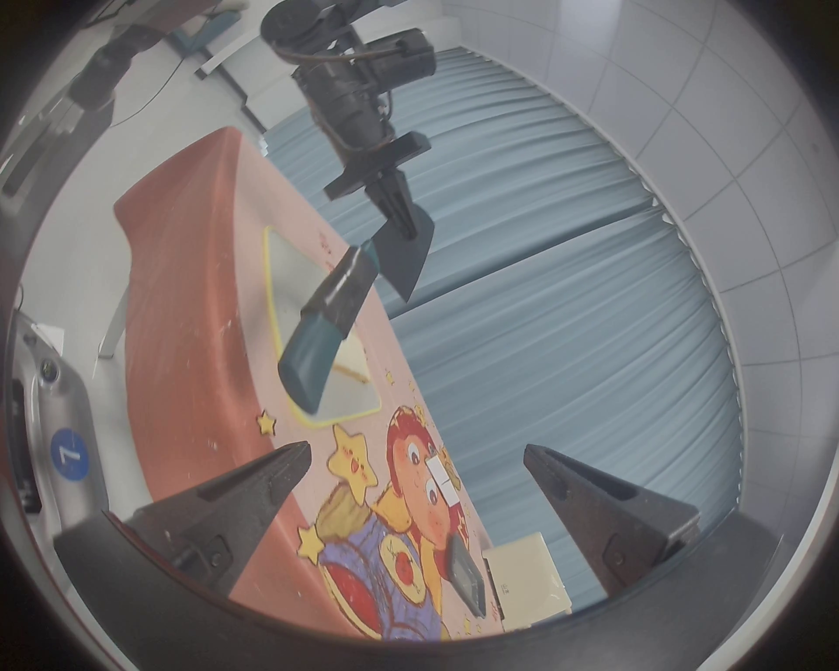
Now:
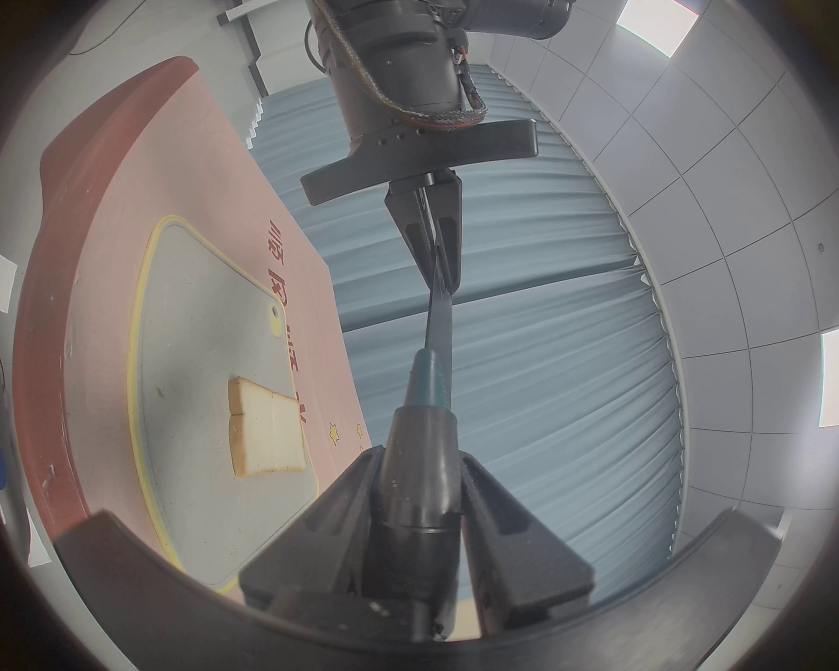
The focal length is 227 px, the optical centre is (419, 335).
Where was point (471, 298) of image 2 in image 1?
[500, 266]
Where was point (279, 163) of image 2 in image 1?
[298, 188]
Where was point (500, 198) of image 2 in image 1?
[505, 170]
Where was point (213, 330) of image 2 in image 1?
[304, 288]
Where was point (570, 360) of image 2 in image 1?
[605, 311]
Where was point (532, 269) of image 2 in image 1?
[551, 230]
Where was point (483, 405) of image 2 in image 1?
[526, 366]
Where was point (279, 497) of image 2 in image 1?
[353, 393]
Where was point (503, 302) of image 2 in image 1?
[528, 266]
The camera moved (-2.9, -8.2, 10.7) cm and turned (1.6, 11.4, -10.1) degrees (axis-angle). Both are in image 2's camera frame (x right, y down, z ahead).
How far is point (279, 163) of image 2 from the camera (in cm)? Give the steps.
Same point in image 1: (298, 188)
Lens distortion: too large to triangulate
Depth by eye ≈ 128.7 cm
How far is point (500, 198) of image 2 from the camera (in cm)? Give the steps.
Same point in image 1: (505, 170)
Lens distortion: too large to triangulate
Depth by eye ≈ 128.4 cm
